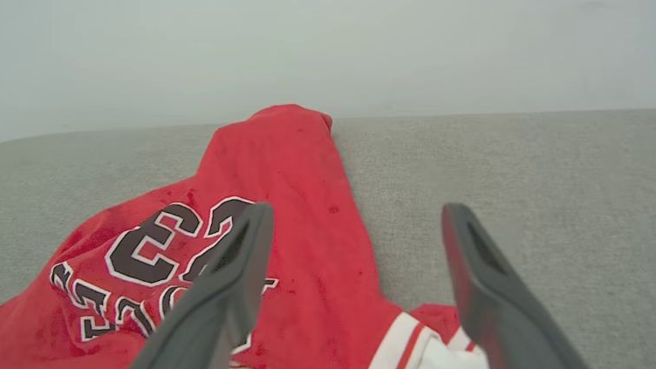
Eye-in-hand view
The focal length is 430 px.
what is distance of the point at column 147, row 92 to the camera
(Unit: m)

0.759 m

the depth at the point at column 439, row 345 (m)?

0.191 m

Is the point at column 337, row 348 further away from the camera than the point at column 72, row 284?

no

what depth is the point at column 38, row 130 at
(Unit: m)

0.878 m

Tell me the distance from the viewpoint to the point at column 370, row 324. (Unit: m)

0.207 m

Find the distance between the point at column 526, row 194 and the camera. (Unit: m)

0.320 m

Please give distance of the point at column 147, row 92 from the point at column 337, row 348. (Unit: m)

0.685 m

